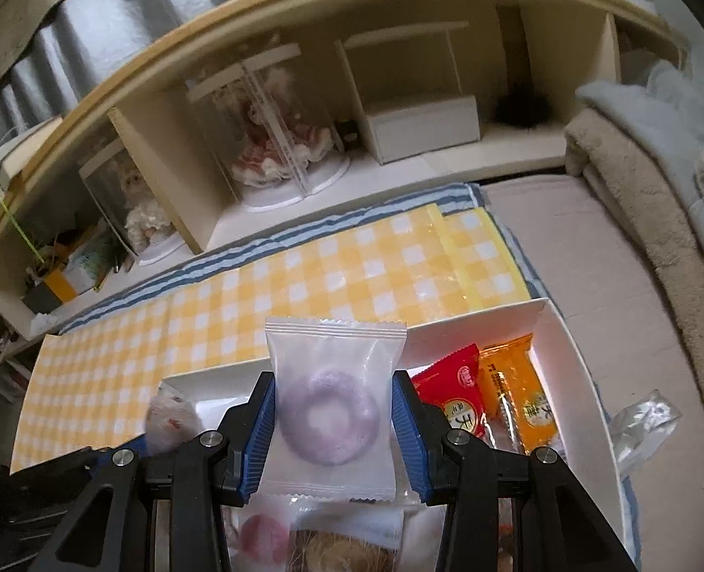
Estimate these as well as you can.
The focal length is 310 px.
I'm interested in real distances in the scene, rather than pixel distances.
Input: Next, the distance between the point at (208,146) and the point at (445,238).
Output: About 38.8 cm.
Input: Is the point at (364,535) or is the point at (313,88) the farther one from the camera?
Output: The point at (313,88).
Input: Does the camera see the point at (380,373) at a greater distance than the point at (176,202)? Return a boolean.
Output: False
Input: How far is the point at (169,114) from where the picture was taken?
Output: About 32.6 cm.
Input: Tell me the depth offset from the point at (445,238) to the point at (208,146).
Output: About 14.0 cm.
